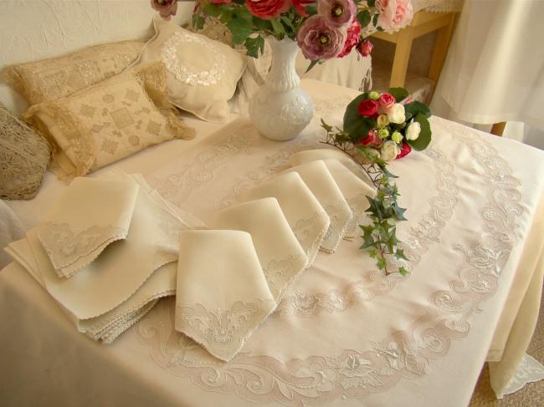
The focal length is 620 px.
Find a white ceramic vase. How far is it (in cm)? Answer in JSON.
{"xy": [281, 96], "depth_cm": 142.5}
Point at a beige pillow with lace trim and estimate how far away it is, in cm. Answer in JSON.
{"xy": [109, 121], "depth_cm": 158.2}
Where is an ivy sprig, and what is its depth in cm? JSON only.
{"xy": [378, 205], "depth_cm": 126.1}
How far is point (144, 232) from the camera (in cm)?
110.6
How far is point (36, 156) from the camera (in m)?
1.491
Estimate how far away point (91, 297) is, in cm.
104.4
